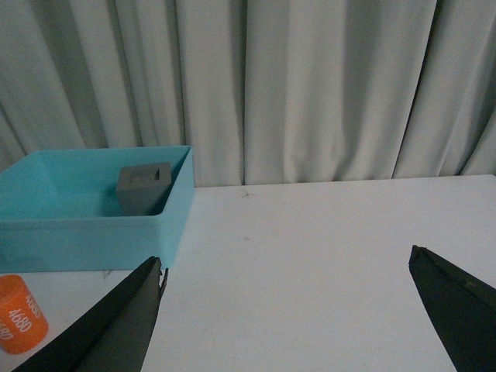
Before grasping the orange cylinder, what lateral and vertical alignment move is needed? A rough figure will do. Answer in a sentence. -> Before approaching the orange cylinder, the arm must first move 26 cm to the left and 23 cm down.
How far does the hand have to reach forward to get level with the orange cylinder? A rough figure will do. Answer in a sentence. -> Depth-wise, along the approach, the orange cylinder lies in front of the fingers by 14 cm.
